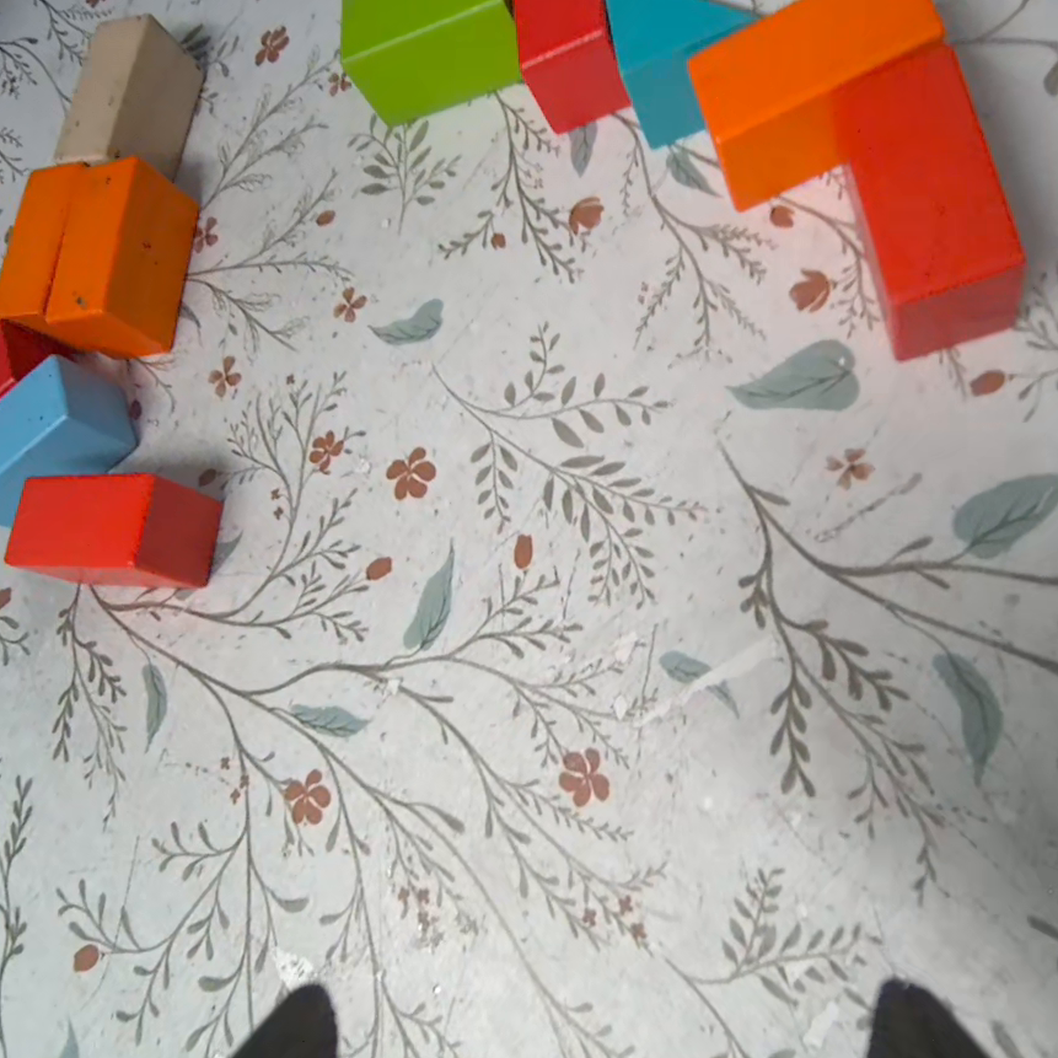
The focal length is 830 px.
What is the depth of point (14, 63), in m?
0.395
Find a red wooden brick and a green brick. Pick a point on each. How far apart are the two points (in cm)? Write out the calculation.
Red wooden brick: at (124, 526), depth ~ 25.6 cm
Green brick: at (427, 23), depth ~ 26.1 cm
Gap across the image ~ 17.5 cm
Depth gap = 26.1 - 25.6 = 0.5 cm
Distance = sqrt(gap across the image**2 + depth gap**2) = sqrt(17.5**2 + 0.5**2) = 17.5 cm
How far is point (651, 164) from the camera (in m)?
0.256
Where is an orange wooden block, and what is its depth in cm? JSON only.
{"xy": [771, 75], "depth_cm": 21.3}
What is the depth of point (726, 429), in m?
0.227
